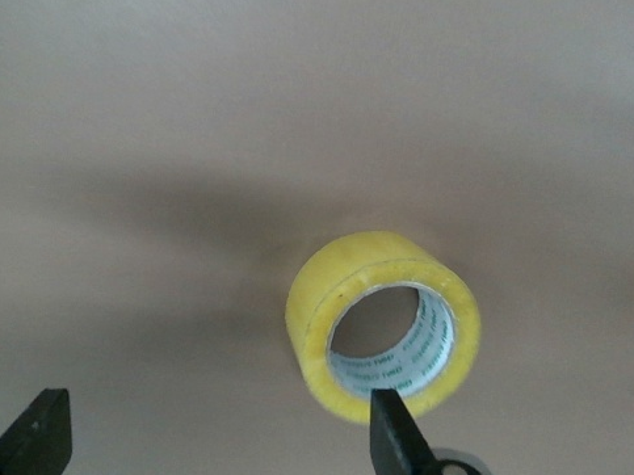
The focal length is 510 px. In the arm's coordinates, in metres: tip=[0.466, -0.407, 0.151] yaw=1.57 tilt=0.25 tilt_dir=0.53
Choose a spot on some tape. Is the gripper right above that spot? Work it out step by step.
Tape: pixel (425, 366)
Going straight down, the gripper lands at: (203, 234)
Error right in the image ≈ 0.138 m
Error up in the image ≈ -0.090 m
Image right, in the arm's axes = (cos(yaw), sin(yaw)) = (cos(1.57), sin(1.57)) = (0.001, 1.000)
Image up, in the arm's axes = (-sin(yaw), cos(yaw)) = (-1.000, 0.001)
Move = error right · image right + error up · image up = 0.138 · (0.001, 1.000) + (-0.090) · (-1.000, 0.001) = (0.090, 0.138) m
Target = tip + move = (0.466, -0.407) + (0.090, 0.138) = (0.556, -0.269) m
Length of the move = √(0.090² + 0.138²) = 0.165 m
Lined up (within 0.02 m)? 0.165 ≥ 0.02, so no
